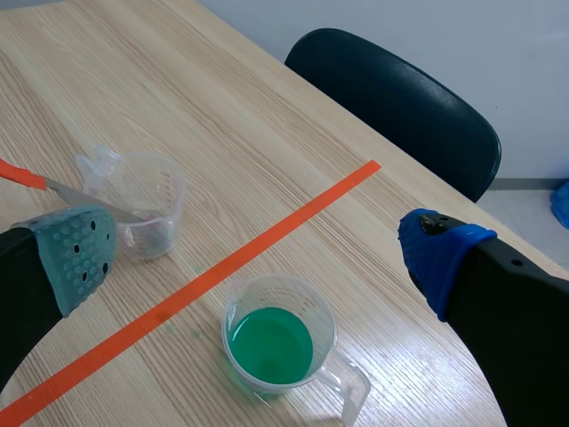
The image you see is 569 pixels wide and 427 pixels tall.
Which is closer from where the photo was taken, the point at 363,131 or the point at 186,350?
the point at 186,350

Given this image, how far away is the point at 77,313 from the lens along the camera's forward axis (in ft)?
1.115

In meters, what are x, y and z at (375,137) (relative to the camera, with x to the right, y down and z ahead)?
(0.142, -0.122, 0.575)

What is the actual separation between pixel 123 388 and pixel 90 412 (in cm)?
2.9

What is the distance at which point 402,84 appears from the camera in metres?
0.582

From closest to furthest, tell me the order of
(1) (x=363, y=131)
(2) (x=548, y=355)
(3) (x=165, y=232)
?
(2) (x=548, y=355), (3) (x=165, y=232), (1) (x=363, y=131)

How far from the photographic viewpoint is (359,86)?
0.614m

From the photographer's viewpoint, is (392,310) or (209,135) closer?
(392,310)

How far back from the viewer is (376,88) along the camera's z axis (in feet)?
1.973

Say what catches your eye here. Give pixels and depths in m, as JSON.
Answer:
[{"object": "green cup", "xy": [276, 342], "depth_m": 0.338}]

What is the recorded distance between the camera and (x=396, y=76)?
587mm

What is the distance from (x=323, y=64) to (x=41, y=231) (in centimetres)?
63.2

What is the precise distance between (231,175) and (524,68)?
1.092 metres

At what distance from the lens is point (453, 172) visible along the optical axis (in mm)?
543

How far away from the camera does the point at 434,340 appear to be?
0.384 meters

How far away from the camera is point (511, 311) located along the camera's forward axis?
73 mm

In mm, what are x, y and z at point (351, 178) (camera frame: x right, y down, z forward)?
(90, -48, 510)

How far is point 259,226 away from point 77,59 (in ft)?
1.450
